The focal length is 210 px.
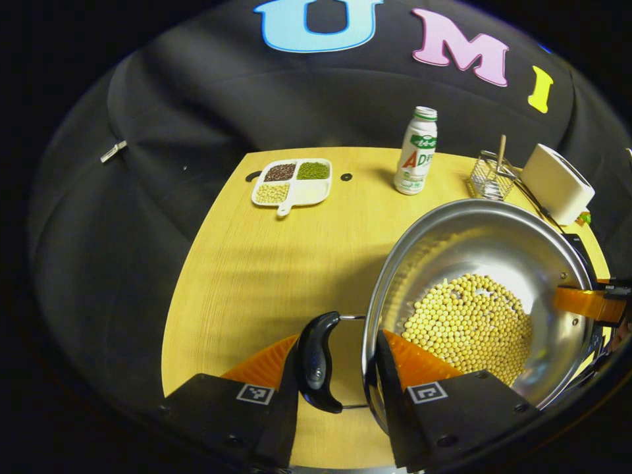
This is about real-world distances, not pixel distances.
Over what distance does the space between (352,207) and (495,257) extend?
26.6 cm

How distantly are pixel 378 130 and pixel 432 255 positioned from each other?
1.716 ft

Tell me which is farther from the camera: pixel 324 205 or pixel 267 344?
pixel 324 205

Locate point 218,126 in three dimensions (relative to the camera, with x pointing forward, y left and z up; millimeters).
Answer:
(509, 303, 376)

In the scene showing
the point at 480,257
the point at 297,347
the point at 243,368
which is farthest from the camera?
the point at 480,257

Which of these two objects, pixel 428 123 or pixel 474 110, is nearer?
pixel 428 123

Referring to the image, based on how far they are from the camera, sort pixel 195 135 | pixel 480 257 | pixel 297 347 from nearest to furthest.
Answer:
pixel 297 347
pixel 480 257
pixel 195 135

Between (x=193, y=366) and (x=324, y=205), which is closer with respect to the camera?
(x=193, y=366)

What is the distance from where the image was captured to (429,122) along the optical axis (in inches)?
10.56

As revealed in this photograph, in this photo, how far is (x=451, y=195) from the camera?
1.263 feet

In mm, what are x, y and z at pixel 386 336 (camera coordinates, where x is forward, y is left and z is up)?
(121, -46, -75)

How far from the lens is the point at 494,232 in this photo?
0.578 ft

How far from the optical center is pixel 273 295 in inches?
11.35

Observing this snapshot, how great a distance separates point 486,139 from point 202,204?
3.533ft

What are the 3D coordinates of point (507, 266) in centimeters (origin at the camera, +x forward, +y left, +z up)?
(18.2, -23.9, -4.2)

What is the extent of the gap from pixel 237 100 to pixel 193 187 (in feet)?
1.306

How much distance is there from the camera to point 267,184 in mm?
437

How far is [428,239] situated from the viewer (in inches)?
6.74

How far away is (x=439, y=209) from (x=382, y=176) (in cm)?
31.5

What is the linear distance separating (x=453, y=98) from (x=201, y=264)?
2.667 feet

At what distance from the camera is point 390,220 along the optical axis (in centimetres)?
35.5

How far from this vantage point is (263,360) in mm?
97

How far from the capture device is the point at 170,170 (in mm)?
586
